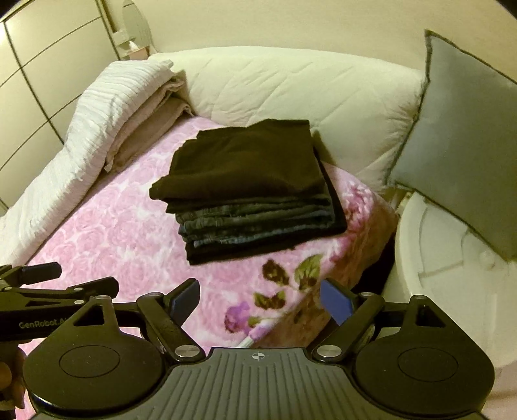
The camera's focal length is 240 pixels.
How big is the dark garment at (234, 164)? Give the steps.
Real size: about 30.8 cm
Edge pixels: (169, 170), (315, 157)
Size in pixels = sqrt((315 - 169)^2 + (170 - 157)^2) = 147 px
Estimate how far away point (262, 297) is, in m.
0.413
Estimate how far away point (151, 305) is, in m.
0.082
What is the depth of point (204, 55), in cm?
75.4
